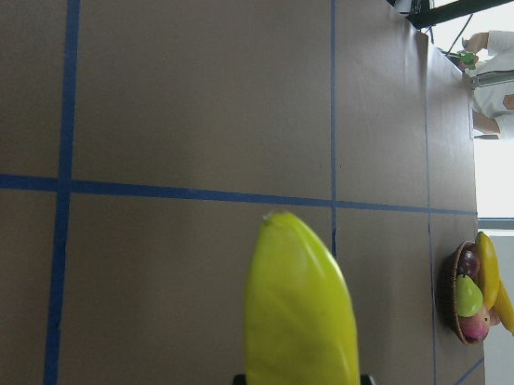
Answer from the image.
Width-wise, the green pear at (469, 298) comes in at 56 mm.
The object referred to as the green pear at (469, 298) is roughly 79 mm long.
The green pear at (469, 298) is at a depth of 898 mm.
